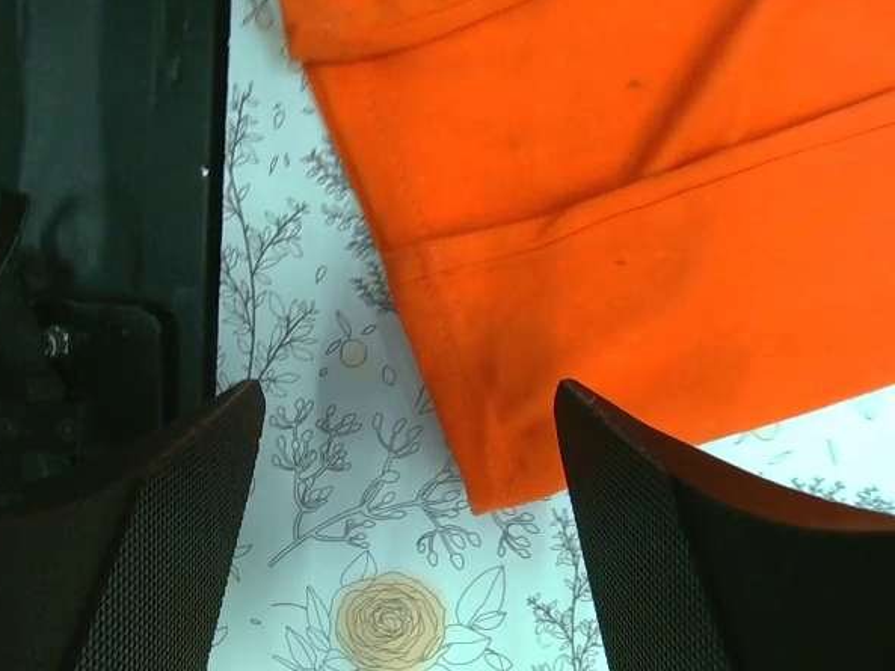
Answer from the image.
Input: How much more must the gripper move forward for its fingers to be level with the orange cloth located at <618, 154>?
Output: Depth-wise, along the approach, the orange cloth located at <618, 154> lies in front of the fingers by 7.3cm.
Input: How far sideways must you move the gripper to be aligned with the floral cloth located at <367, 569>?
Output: With respect to the gripper tips, the lateral displacement of the floral cloth located at <367, 569> is 1.4cm to the left.
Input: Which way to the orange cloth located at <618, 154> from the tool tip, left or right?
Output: Aligning the TCP with the orange cloth located at <618, 154> requires a shift to the right.
